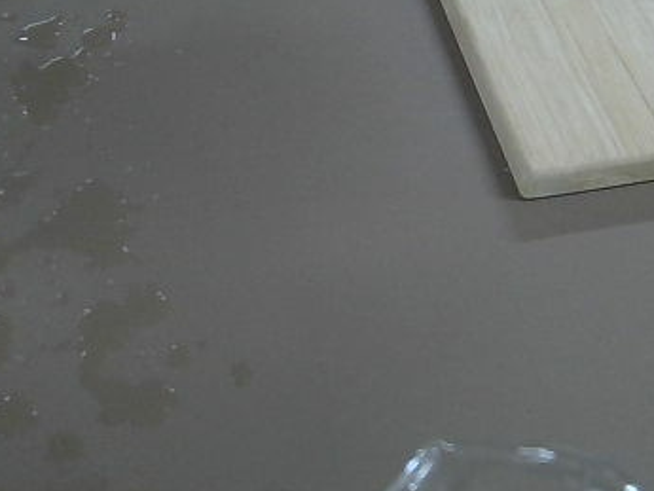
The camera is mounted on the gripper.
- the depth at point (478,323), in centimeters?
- 31.8 cm
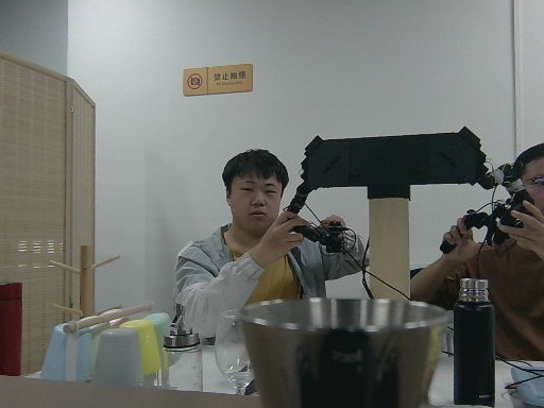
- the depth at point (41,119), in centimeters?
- 189.6 cm
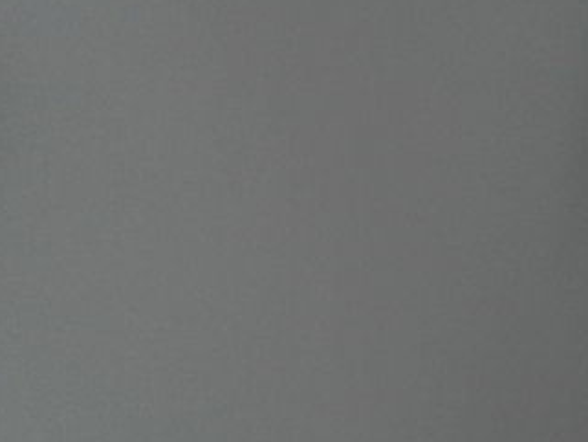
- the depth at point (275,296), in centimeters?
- 34.4 cm
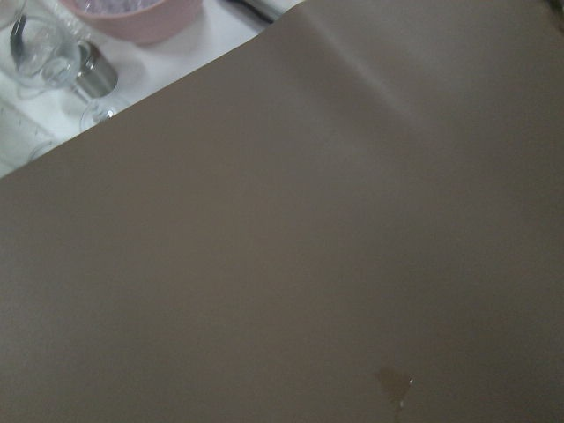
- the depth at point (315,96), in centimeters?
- 38.4 cm
